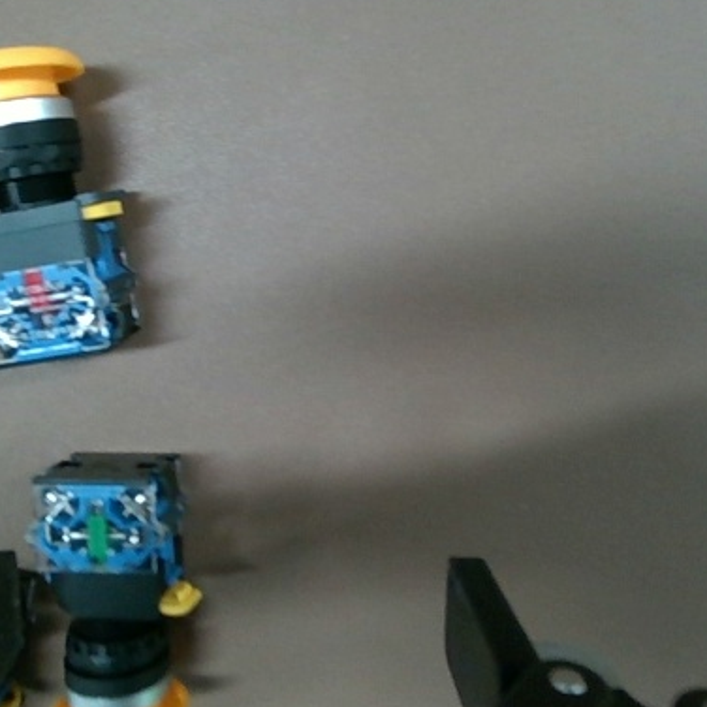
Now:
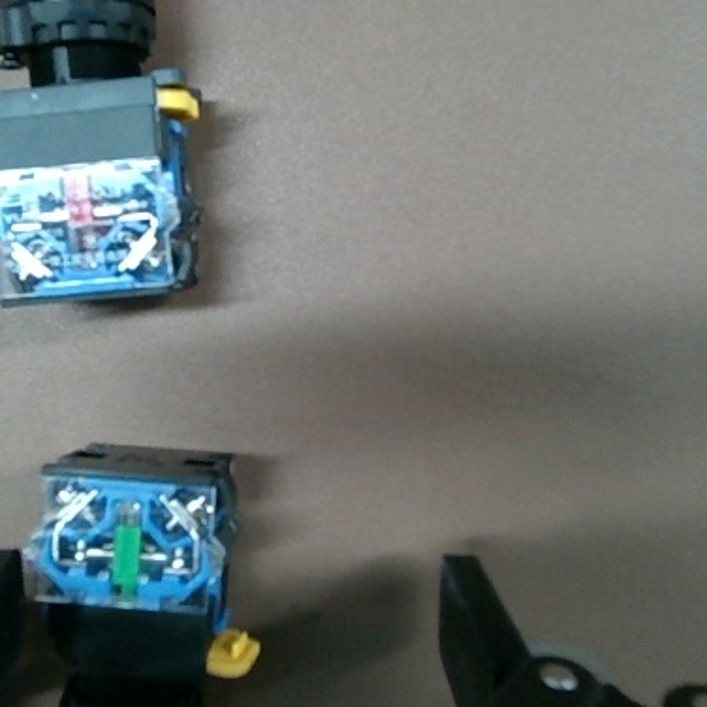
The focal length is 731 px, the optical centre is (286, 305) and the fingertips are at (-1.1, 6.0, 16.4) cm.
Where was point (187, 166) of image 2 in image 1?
[121, 246]
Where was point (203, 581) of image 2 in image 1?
[151, 552]
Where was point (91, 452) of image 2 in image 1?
[72, 461]
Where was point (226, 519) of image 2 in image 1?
[173, 503]
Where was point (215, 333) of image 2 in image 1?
[157, 365]
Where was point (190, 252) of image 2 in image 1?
[124, 316]
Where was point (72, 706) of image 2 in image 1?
[72, 641]
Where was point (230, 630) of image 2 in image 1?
[179, 581]
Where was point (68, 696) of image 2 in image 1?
[70, 635]
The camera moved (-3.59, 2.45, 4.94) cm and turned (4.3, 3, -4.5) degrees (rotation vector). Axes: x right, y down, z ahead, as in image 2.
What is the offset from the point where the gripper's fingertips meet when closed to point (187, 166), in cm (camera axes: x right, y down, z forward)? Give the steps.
Match in image 1: (121, 246)
Lens distortion: small
Without the rotation = (121, 246) rotated by (-4.3, -3, 4.5) degrees = (84, 286)
Shift in y = 286 − 166 = 120 px
Pixels from centre = 286 − 305 = -19 px
Depth = (focal length × move down − pixels from centre × move ahead) / shift = (731 × 2.45 − (-19) × 4.94) / 120 = (1790.95 − (-93.86)) / 120 = 1884.81 / 120 = 15.7 cm
Right of the camera = (x − centre x) × depth / focal length = (187 − 286) × 15.7 / 731 = -2.1 cm
Down from the camera = (y − centre y) × depth / focal length = (166 − 305) × 15.7 / 731 = -3.0 cm
Offset = (right, down, depth) − fingertips = (-2.1, -3.0, 15.7) − (-1.1, 6.0, 16.4) = (-1.0, -9.0, -0.7) cm
Between the fingers? no
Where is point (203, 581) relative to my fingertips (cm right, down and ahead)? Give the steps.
Match in image 1: (151, 552)
Lens distortion: small
Without the rotation = (151, 552) rotated by (-4.3, -3, 4.5) degrees = (84, 605)
Shift in x = 84 − 203 = -119 px
Pixels from centre = 84 − 286 = -202 px
Depth = (focal length × move right − pixels from centre × move ahead) / shift = (731 × (-3.59) − (-202) × 4.94) / (-119) = (-2624.29 − (-997.88)) / (-119) = -1626.41 / (-119) = 13.7 cm
Right of the camera = (x − centre x) × depth / focal length = (203 − 286) × 13.7 / 731 = -1.6 cm
Down from the camera = (y − centre y) × depth / focal length = (581 − 305) × 13.7 / 731 = 5.2 cm
Offset = (right, down, depth) − fingertips = (-1.6, 5.2, 13.7) − (-1.1, 6.0, 16.4) = (-0.5, -0.8, -2.7) cm
Between the fingers? maybe
